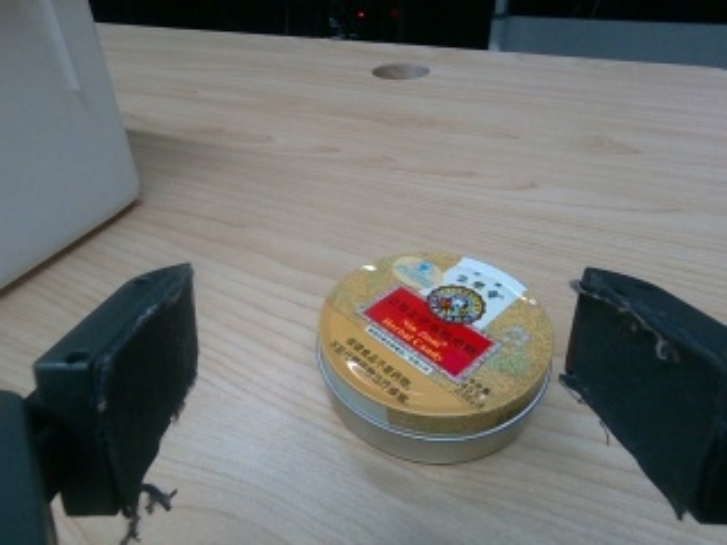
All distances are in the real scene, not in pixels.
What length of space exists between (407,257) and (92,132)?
0.158 metres

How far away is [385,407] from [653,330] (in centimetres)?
7.1

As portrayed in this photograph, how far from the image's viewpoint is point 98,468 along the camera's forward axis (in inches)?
2.48

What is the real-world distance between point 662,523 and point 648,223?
0.495 ft

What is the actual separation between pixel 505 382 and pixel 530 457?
0.026 m

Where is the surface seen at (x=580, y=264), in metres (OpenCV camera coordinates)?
(0.091, -0.003, 0.214)

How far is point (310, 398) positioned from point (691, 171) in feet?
0.811

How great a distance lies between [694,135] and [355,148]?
20.7 cm

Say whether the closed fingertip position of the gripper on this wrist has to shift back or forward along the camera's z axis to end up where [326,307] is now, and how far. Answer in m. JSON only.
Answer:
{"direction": "forward", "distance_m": 0.046}

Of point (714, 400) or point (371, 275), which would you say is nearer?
point (714, 400)

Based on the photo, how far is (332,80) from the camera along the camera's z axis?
1.357 feet

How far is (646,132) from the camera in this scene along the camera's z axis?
0.319 meters

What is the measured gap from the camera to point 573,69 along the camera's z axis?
42.3 cm

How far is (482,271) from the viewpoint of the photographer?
0.565 feet

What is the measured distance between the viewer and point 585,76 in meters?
0.408

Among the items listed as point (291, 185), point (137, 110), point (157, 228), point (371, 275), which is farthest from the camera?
point (137, 110)

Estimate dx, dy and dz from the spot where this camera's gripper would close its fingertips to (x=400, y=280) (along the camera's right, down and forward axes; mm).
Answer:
(11, -4, 57)

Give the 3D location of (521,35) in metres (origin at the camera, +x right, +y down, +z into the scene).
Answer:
(0.408, -0.618, 1.304)

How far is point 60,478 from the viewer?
0.062 meters

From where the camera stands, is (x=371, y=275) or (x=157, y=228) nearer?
(x=371, y=275)

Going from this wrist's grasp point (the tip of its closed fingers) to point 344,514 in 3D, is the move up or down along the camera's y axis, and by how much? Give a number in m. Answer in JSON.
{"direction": "down", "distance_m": 0.058}

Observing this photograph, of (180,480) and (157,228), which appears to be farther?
(157,228)

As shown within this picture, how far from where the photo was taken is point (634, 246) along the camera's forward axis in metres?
0.224

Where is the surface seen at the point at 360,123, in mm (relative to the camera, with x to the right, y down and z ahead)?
(-3, -102, 339)

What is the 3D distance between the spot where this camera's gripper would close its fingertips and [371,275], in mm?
58

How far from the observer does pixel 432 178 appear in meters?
0.277

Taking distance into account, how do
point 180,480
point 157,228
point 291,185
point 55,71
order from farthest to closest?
point 291,185
point 157,228
point 55,71
point 180,480
